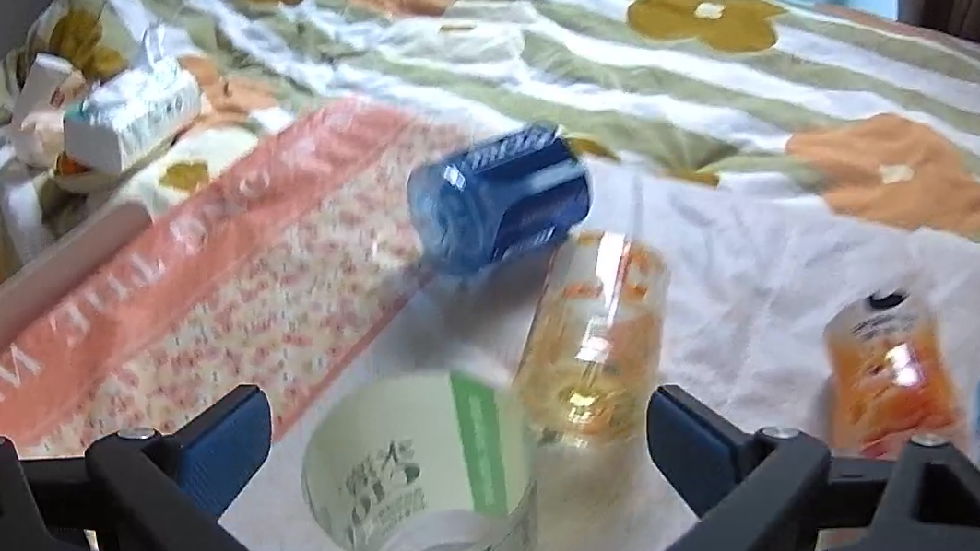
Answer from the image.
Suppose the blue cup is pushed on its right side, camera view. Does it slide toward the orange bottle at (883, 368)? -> No.
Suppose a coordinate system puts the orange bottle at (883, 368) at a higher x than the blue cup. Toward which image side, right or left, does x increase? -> Right.
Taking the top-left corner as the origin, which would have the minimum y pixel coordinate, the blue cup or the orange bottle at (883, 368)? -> The blue cup.
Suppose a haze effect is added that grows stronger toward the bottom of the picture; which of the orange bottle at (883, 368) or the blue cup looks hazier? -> The orange bottle.
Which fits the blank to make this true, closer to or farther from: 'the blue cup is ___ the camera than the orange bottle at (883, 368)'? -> Farther from.
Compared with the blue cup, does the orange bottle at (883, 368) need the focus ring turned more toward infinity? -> No.
